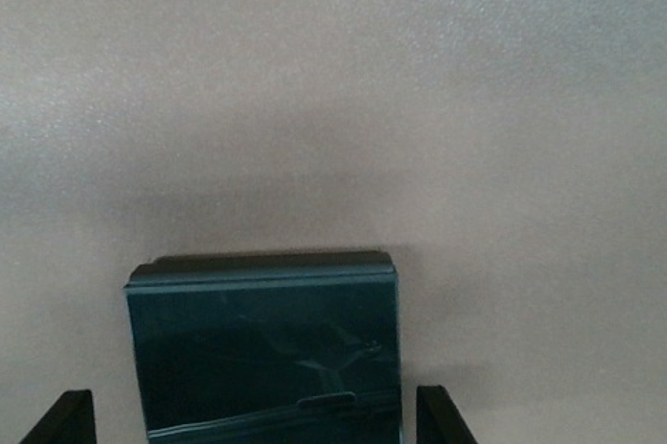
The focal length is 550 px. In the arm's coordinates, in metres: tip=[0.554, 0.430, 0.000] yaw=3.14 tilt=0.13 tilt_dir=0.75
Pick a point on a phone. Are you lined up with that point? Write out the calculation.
Phone: pixel (266, 381)
Going straight down, the gripper lands at: (256, 397)
Gap right in the image ≈ 0.006 m
Gap up in the image ≈ 0.015 m
Image right, in the arm's axes = (cos(yaw), sin(yaw)) = (cos(3.14), sin(3.14)) = (-1.000, 0.002)
Image up, in the arm's axes = (-sin(yaw), cos(yaw)) = (-0.002, -1.000)
Move = gap right * image right + gap up * image up = 0.006 * (-1.000, 0.002) + 0.015 * (-0.002, -1.000) = (-0.006, -0.015) m
New position = tip + move = (0.554, 0.430) + (-0.006, -0.015) = (0.548, 0.415) m
Distance to move = sqrt((-0.006)^2 + (-0.015)^2) = 0.016 m
Lined up (within 0.02 m)? 0.016 < 0.02, so yes
